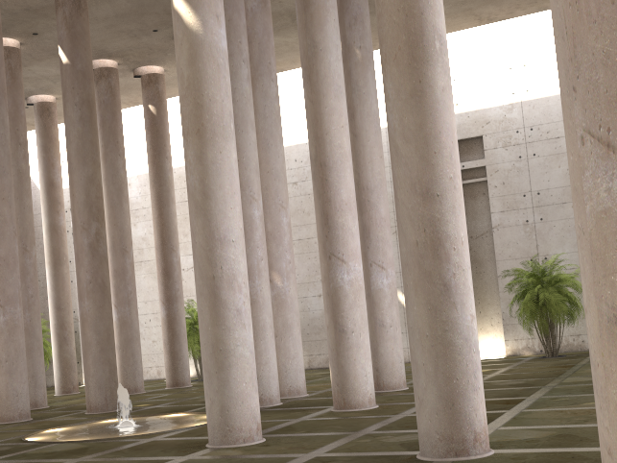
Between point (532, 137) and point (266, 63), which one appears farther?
point (532, 137)

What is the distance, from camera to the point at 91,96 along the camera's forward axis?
68.8ft

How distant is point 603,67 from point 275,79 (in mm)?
14578

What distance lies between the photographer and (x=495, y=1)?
25372mm

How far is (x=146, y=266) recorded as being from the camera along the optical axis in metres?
33.8

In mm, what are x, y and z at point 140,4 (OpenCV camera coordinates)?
(-4466, -6015, 22833)

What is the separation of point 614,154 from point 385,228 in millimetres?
12966

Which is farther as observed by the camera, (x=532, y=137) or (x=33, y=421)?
(x=532, y=137)

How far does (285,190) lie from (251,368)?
8336 millimetres

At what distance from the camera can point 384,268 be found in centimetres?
1916

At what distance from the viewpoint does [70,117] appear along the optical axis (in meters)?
20.7

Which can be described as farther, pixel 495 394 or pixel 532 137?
pixel 532 137

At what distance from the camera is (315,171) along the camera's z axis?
1613cm

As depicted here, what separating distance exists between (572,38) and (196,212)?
7064 mm

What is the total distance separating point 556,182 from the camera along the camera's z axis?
27.7m

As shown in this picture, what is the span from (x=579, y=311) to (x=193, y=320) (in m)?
13.1

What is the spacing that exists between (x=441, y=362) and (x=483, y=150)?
20.3 m

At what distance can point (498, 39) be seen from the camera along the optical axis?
28.7 meters

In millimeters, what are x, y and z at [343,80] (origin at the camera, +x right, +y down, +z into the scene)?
(651, -2865, 16380)

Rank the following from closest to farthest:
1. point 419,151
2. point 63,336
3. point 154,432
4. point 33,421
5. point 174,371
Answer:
1. point 419,151
2. point 154,432
3. point 33,421
4. point 174,371
5. point 63,336

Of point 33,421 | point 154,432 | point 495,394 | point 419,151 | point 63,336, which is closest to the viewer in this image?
point 419,151

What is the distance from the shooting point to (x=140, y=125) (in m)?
34.3

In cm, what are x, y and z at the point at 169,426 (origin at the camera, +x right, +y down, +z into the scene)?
(-261, 364, 1572)
